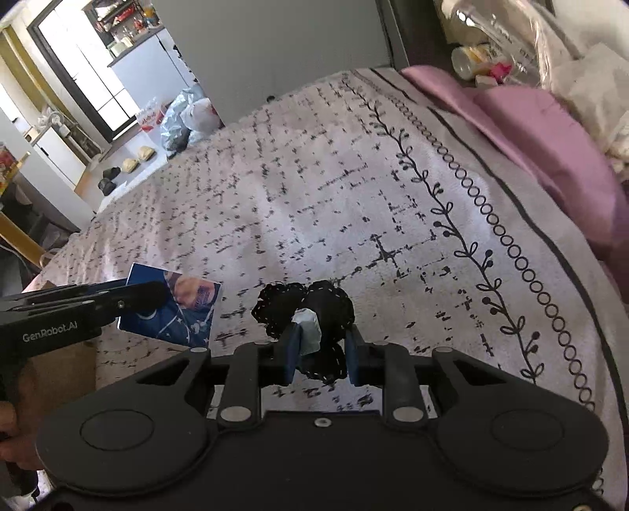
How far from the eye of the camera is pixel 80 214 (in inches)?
55.21

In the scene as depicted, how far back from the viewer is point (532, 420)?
0.044 metres

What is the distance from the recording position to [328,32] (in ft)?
3.523

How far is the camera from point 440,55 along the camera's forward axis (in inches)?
15.53

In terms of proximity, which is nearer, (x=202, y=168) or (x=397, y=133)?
(x=397, y=133)

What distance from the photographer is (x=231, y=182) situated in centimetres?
35.7

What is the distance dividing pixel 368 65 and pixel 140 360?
1.557 meters

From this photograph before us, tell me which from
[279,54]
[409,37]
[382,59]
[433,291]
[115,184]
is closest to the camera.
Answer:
[433,291]

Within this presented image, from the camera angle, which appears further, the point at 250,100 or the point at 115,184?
the point at 115,184

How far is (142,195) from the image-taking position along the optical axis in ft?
1.435

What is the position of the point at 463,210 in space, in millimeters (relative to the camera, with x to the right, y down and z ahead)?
(116, -41, 219)

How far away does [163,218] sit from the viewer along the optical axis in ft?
1.226

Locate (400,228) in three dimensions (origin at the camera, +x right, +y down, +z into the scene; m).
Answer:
(0.064, -0.026, 0.234)

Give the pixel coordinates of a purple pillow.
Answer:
(550, 130)

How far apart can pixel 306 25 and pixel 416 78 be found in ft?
3.466

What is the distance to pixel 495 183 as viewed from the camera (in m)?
0.217

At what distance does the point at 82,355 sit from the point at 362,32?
1570mm

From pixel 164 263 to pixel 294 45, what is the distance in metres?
1.265
